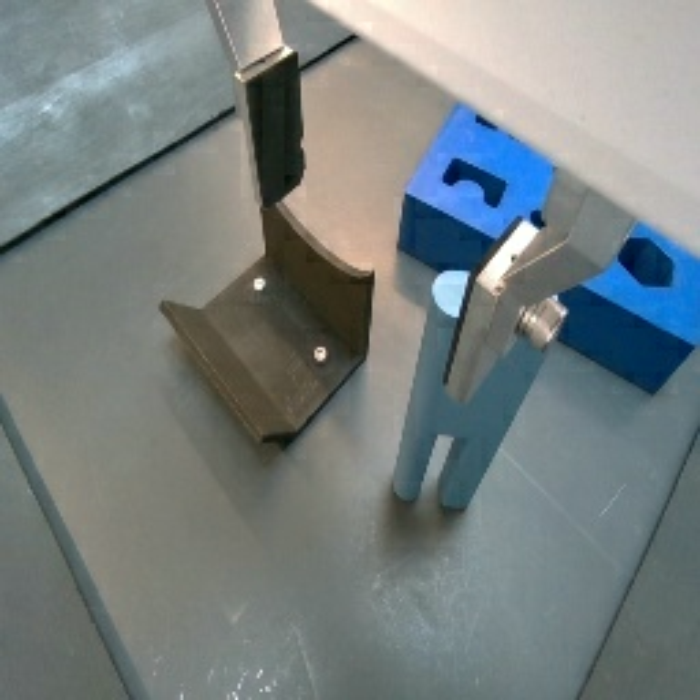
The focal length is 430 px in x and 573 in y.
Given 300 millimetres, is pixel (389, 209) nearer the camera than that? Answer yes or no. No.
How far is the board at (523, 187) from me, looking through this camera (mm)? Roughly is fine. Its depth is about 362 millimetres.
Estimate how far the board at (523, 187) lies from the dark L-shaped fixture at (277, 343) in the physical scene. (in mm) Roughly is fine. It's about 230 millimetres.
How much distance separates the camera from the dark L-shaped fixture at (277, 343) (mm)? Roughly is fine. That's 339 millimetres.
What's the distance to pixel (488, 447) from the camera position (mm)? Roughly is fine. Roughly 234 millimetres from the viewpoint.
